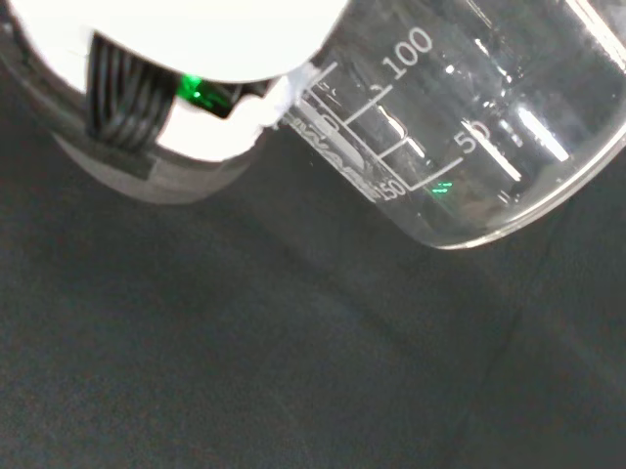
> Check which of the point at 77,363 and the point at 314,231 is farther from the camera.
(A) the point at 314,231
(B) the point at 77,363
A
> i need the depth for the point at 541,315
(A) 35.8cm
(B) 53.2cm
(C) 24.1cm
A
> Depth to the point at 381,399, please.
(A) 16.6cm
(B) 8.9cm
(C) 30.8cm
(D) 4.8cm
C
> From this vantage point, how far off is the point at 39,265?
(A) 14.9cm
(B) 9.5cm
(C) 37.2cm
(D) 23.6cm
D
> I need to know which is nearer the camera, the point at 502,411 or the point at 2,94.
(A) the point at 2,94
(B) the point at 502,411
A
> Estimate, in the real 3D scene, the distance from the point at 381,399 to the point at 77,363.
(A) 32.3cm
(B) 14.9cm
B
